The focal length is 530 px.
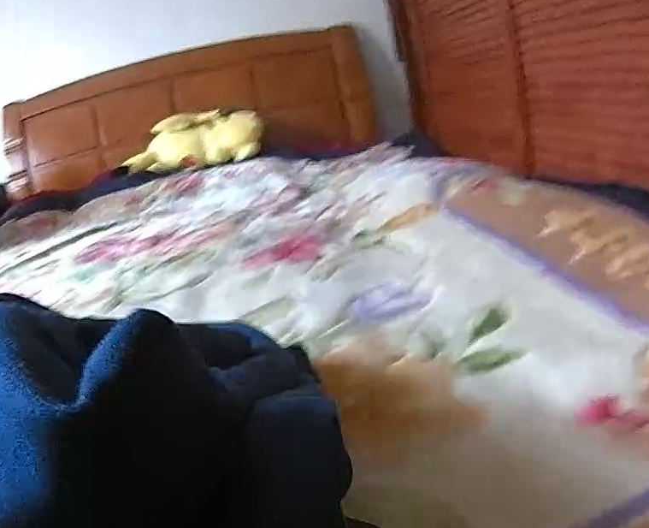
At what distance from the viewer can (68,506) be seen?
0.071m

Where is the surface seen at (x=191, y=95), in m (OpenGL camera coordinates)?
(-0.463, 0.627, -1.919)

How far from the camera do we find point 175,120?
1.914 meters

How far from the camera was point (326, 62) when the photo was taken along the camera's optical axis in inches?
76.97

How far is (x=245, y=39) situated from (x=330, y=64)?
319 mm

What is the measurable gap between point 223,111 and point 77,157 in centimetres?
56.8

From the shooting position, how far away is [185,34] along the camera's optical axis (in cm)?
190.1

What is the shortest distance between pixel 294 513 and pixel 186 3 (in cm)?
211.8

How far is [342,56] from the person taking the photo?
1.959 m

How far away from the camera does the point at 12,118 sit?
184.6 cm

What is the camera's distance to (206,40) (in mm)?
1919

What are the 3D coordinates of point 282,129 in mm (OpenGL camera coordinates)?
(-142, 489, -1967)

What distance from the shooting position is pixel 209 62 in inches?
75.24

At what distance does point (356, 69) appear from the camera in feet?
6.465

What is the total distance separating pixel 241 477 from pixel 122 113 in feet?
6.674

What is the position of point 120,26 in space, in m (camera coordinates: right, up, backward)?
(-0.732, 0.928, -1.862)
